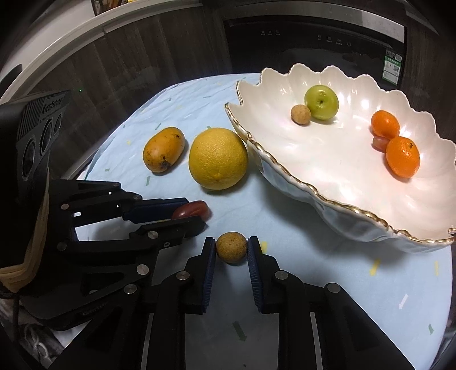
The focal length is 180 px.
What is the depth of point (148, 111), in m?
0.312
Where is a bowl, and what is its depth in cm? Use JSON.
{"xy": [313, 191], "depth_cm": 8.0}
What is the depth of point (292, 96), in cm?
20.3
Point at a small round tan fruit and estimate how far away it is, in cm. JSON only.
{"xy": [231, 248], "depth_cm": 10.9}
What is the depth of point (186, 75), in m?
0.515
